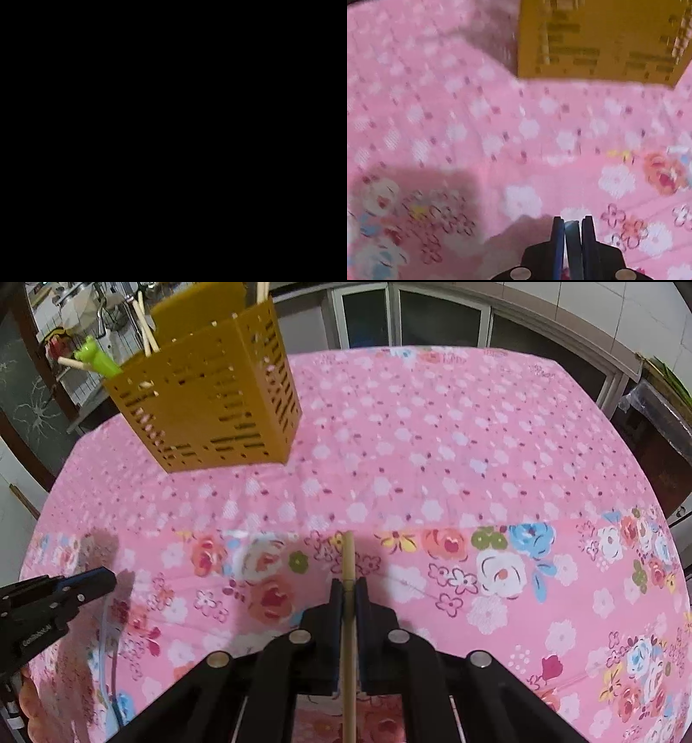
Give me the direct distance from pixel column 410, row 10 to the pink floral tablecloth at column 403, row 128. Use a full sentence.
The segment joining pixel column 410, row 10 and the pink floral tablecloth at column 403, row 128 has a length of 0.19 m.
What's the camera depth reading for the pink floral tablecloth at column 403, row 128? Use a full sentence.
The camera sees the pink floral tablecloth at column 403, row 128 at a depth of 0.19 m.
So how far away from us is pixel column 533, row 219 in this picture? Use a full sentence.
Pixel column 533, row 219 has a depth from the camera of 0.16 m.
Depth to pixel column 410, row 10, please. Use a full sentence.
The camera is separated from pixel column 410, row 10 by 0.29 m.
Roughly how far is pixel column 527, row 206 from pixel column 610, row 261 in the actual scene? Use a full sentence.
The segment joining pixel column 527, row 206 and pixel column 610, row 261 has a length of 0.09 m.
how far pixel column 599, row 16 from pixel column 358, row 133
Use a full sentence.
The straight-line distance between pixel column 599, row 16 and pixel column 358, row 133 is 0.21 m.
